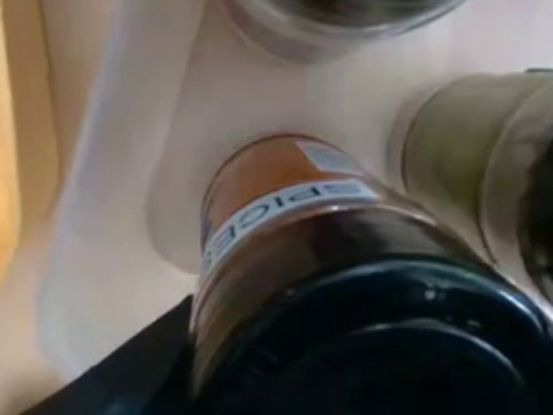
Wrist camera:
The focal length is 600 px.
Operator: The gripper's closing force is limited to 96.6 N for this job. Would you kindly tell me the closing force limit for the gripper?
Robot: The gripper's closing force is limited to 96.6 N.
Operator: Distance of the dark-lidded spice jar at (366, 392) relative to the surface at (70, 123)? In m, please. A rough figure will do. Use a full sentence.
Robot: The real-world distance between the surface at (70, 123) and the dark-lidded spice jar at (366, 392) is approximately 0.13 metres.
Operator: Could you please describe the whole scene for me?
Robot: The view looks down on a few containers standing in a pale, translucent tray or bin. The nearest one holds an orange-brown substance, with a greenish one to its right and another partly visible at the top. A dark shape reaches in from the lower left, and something yellowish shows along the left edge.
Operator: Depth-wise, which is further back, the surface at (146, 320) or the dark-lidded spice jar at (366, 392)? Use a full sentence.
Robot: Ranking the surface at (146, 320) and the dark-lidded spice jar at (366, 392) by depth, the farther comes out as the surface at (146, 320).
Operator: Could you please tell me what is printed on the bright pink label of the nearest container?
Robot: The label is whitish, not pink; it reads "SPICE".
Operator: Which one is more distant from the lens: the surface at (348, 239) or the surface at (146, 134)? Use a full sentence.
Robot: Of the surface at (348, 239) and the surface at (146, 134), the more remote from the camera is the surface at (146, 134).
